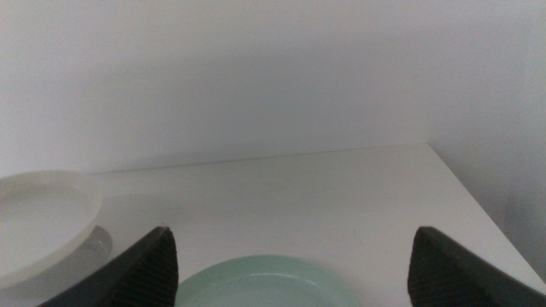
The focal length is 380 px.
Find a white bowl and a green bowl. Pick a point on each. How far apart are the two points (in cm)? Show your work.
White bowl: at (43, 217), depth ~ 43.7 cm
Green bowl: at (269, 286), depth ~ 37.5 cm
Difference in the image plane ~ 26.1 cm
Depth difference = 43.7 - 37.5 = 6.2 cm
Distance = sqrt(difference in the image plane**2 + depth difference**2) = sqrt(26.1**2 + 6.2**2) = 26.8 cm
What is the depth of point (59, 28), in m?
0.584
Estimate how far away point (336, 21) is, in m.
0.570
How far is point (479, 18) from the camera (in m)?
0.564
